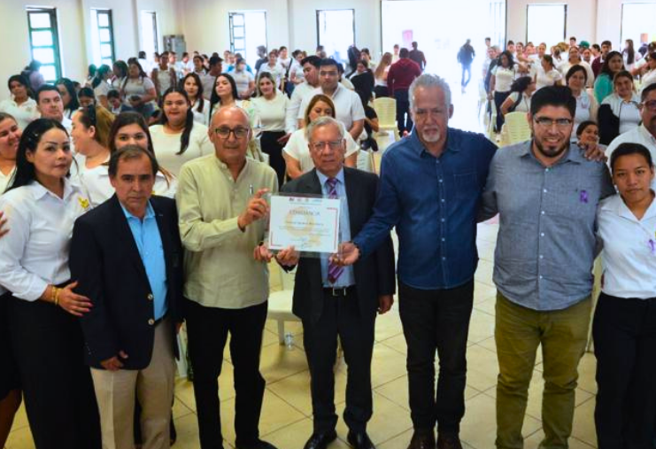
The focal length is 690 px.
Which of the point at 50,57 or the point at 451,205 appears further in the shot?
the point at 50,57

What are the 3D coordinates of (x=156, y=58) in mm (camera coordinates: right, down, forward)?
(-3953, -3849, 15914)

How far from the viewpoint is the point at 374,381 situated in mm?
4161

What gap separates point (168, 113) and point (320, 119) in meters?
1.81

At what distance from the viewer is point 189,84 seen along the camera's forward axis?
576 centimetres

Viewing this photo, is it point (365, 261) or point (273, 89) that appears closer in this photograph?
point (365, 261)

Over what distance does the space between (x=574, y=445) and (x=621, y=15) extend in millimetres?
18117

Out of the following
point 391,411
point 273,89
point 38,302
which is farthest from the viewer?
point 273,89

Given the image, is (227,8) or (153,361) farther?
(227,8)

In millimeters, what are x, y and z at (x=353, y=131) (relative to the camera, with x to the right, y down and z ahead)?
(213, -767, 5627)

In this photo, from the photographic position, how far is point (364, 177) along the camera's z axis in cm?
307

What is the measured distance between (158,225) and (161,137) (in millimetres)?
1851

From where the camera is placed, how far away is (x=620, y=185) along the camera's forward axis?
8.78 ft

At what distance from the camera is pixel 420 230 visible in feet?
9.72

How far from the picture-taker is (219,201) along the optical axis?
2.96 m

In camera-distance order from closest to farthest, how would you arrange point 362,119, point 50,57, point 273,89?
1. point 362,119
2. point 273,89
3. point 50,57

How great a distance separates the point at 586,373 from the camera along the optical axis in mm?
4138

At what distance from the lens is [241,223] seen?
2.77 m

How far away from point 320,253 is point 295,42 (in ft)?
58.8

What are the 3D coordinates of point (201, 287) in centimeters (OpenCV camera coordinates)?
(-54, 26, 299)

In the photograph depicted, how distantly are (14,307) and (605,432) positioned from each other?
2481 millimetres

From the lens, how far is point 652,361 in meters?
2.86

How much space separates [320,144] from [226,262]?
64 cm
